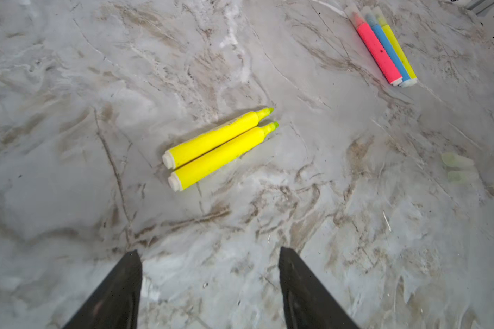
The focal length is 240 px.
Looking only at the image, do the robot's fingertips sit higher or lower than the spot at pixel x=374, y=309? higher
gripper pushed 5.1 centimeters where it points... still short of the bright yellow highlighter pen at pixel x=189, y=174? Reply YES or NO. YES
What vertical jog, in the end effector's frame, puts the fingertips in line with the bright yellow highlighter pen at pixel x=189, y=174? 2.8 centimeters down
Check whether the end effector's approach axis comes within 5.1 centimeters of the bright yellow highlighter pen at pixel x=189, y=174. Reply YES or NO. YES
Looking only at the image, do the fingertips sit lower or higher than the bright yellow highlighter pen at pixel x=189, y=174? lower
